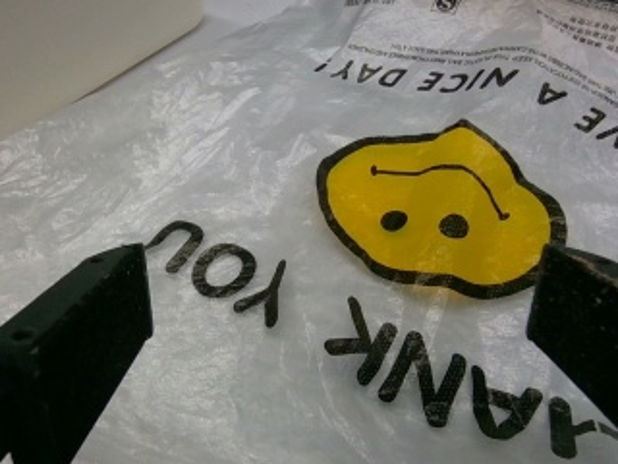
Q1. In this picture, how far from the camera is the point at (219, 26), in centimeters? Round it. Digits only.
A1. 33

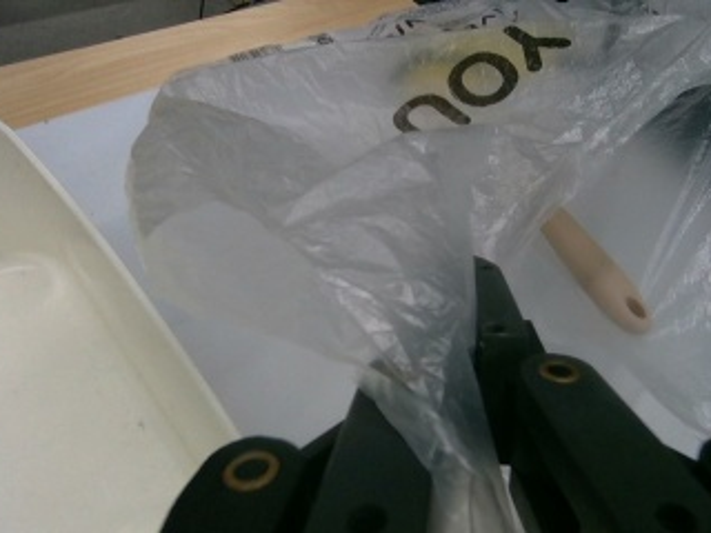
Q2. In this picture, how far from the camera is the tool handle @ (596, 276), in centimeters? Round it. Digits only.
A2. 30

